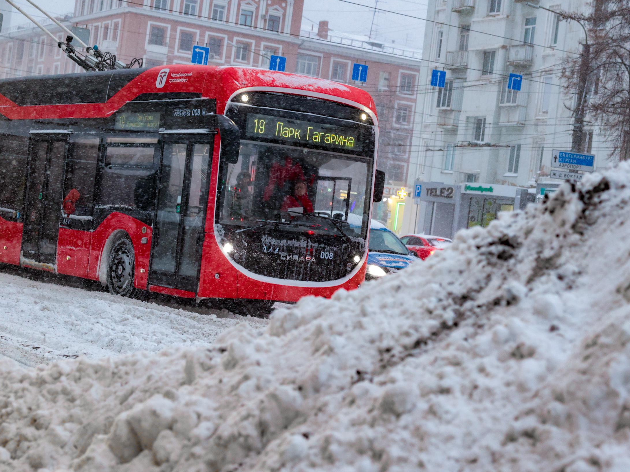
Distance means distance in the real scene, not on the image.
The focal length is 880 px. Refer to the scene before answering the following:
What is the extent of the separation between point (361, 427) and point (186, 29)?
6847 cm

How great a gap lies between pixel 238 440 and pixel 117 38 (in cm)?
6891

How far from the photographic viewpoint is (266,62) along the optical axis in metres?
70.8

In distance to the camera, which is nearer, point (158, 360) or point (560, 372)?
point (560, 372)

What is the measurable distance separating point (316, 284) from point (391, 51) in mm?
67065

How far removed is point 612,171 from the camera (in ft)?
12.6

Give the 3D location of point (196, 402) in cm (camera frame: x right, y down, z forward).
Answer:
(-47, 66, 346)

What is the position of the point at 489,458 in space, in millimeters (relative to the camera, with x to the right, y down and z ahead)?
(534, 681, 2692)

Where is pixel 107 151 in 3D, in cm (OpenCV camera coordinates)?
(-308, -125, 1301)

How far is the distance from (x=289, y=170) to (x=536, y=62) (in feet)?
111

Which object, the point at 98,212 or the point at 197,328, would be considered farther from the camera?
the point at 98,212

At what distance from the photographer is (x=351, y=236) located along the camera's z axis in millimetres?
11861

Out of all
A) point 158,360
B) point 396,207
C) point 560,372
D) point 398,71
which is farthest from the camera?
point 398,71

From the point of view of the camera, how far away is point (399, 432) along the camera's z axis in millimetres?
2877

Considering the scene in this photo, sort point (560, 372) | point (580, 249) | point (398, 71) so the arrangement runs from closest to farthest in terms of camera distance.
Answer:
point (560, 372) < point (580, 249) < point (398, 71)

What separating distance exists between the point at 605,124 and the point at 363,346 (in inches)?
873

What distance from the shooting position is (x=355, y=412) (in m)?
3.10

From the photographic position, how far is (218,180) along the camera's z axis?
11.2 meters

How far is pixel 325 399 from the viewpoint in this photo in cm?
329

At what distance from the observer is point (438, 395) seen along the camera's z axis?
299 centimetres

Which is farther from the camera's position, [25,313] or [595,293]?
[25,313]

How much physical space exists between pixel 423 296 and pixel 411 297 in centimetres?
6

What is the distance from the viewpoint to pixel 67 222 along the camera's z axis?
13.8 m
